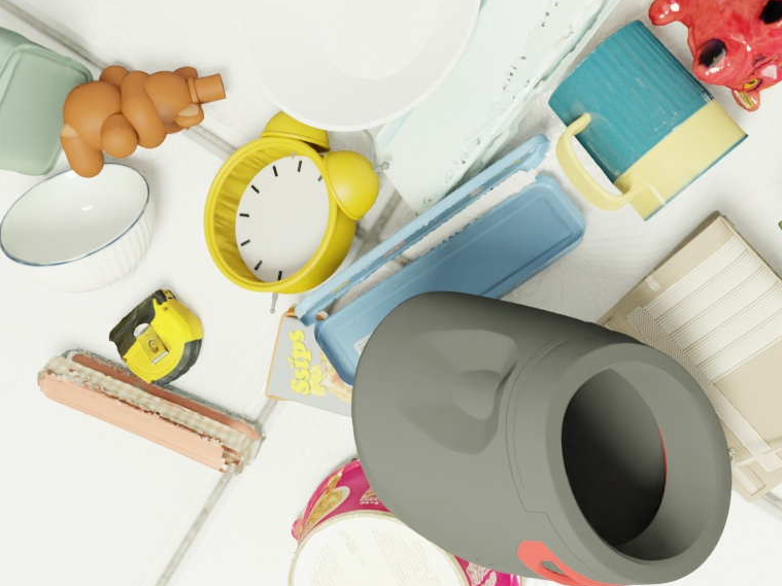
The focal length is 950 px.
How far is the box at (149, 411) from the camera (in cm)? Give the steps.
Opposite edges: (45, 365), (255, 454)
True size ~ 18.5 cm
Size in pixels = sqrt((255 - 45)**2 + (454 - 365)**2) = 228 px
Depth = focal length * true size / size in pixels = 950 * 18.5 / 228 = 77.1 cm
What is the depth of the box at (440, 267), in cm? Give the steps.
Opposite edges: (321, 351), (561, 187)
True size ~ 20.0 cm
Size in pixels = sqrt((561 - 321)**2 + (351 - 187)**2) = 291 px
Depth = focal length * true size / size in pixels = 950 * 20.0 / 291 = 65.3 cm
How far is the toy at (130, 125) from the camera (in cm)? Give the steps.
Opposite edges: (61, 147), (219, 74)
True size ~ 13.2 cm
Size in pixels = sqrt((219 - 61)**2 + (147 - 74)**2) = 174 px
Depth = focal length * true size / size in pixels = 950 * 13.2 / 174 = 72.1 cm
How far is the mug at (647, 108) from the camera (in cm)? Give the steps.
Opposite edges: (577, 66), (686, 188)
True size ~ 10.8 cm
Size in pixels = sqrt((686 - 577)**2 + (188 - 66)**2) = 164 px
Depth = focal length * true size / size in pixels = 950 * 10.8 / 164 = 62.6 cm
